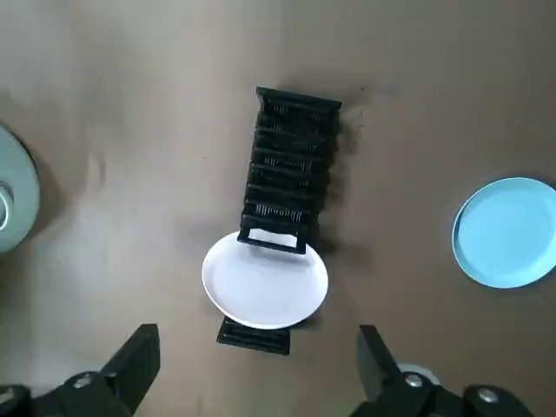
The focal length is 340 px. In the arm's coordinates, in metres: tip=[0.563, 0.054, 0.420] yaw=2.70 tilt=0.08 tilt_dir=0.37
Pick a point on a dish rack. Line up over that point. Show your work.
Dish rack: at (296, 128)
Going straight down, the gripper lands at: (287, 202)
Gap right in the picture ≈ 0.013 m
Gap up in the picture ≈ 0.115 m
Picture right, in the arm's axes = (cos(yaw), sin(yaw)) = (cos(2.70), sin(2.70)) = (-0.904, 0.427)
Picture up, in the arm's axes = (-sin(yaw), cos(yaw)) = (-0.427, -0.904)
Move = gap right * picture right + gap up * picture up = 0.013 * (-0.904, 0.427) + 0.115 * (-0.427, -0.904) = (-0.061, -0.098) m
Target = tip + move = (0.563, 0.054) + (-0.061, -0.098) = (0.502, -0.044) m
Length of the move = sqrt((-0.061)^2 + (-0.098)^2) = 0.115 m
Lined up before moving (within 0.02 m)? 0.115 >= 0.02, so no
